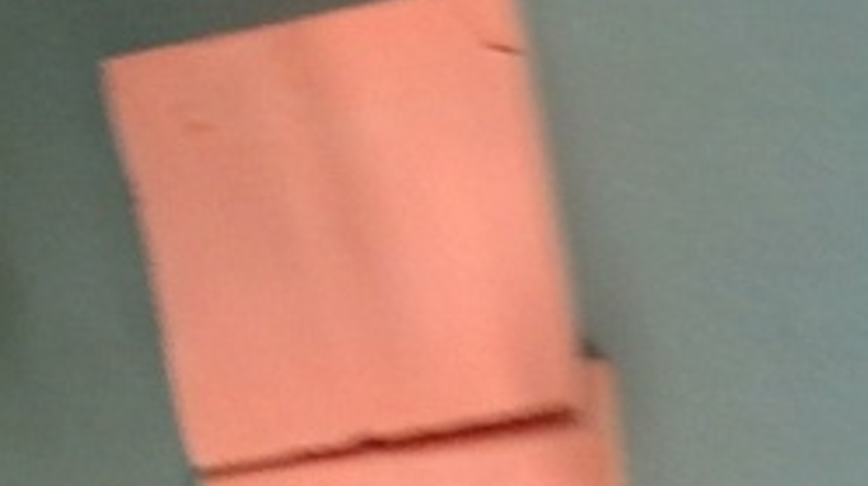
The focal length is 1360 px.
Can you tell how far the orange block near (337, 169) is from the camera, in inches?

7.5 in.

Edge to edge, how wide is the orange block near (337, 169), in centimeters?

5.8 cm.

